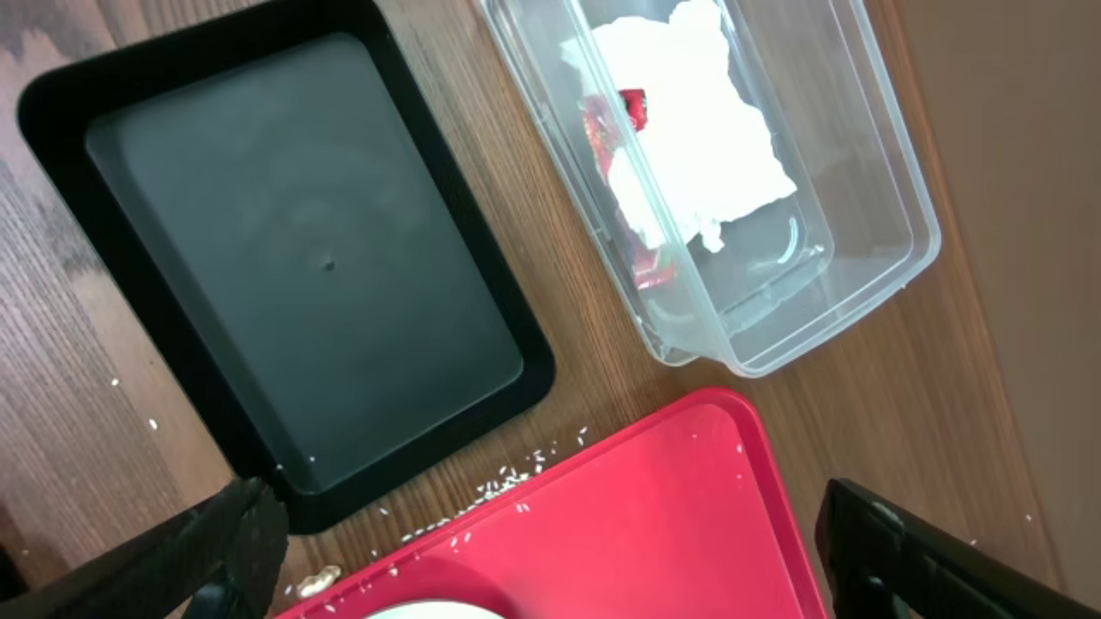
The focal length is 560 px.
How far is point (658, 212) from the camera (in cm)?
30.7
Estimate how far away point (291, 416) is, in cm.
34.0
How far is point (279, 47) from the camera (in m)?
0.333
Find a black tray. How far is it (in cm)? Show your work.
Pixel: (238, 145)
Endpoints: (178, 33), (433, 461)
Apparent span = √((433 - 178)² + (461 - 33)²) = 498 px
Real span ≈ 28.9 cm
Distance from the camera = focal length × real span / apparent span = 560 × 28.9 / 498 = 32.5 cm
